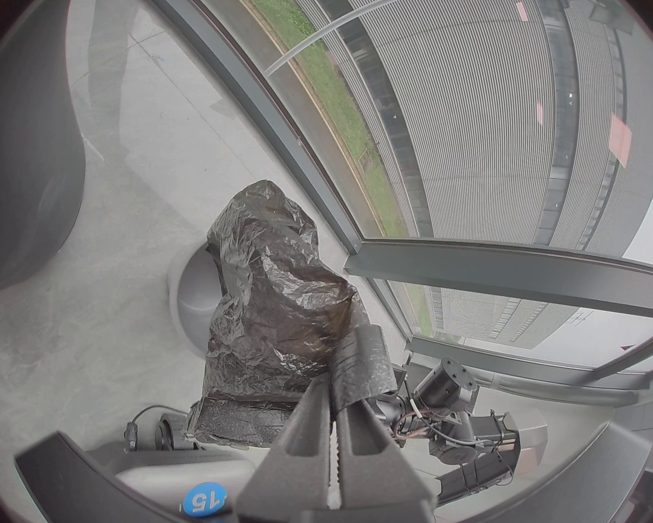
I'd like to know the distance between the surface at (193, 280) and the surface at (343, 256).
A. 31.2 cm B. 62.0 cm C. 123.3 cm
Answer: B.
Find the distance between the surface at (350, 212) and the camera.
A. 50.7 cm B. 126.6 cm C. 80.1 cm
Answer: C.
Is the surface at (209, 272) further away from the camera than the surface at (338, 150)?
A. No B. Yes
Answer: A.
